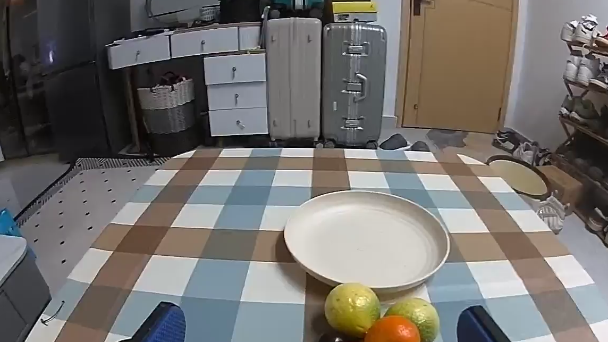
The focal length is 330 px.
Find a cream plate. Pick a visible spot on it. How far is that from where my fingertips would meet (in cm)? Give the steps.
Where the fingertips would meet: at (319, 296), depth ≈ 13.1 cm
Cream plate: at (378, 240), depth ≈ 41.1 cm
Forward = object depth − fingertip depth = 41.1 − 13.1 = 28.0 cm
Right of the fingertips ≈ 7.5 cm
Down from the fingertips ≈ 0.3 cm
Distance = √(forward² + right² + down²) = √(28.0² + 7.5² + 0.3²) = 29.0 cm
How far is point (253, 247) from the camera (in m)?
0.40
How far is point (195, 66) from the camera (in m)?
1.84
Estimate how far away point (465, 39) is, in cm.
203.2
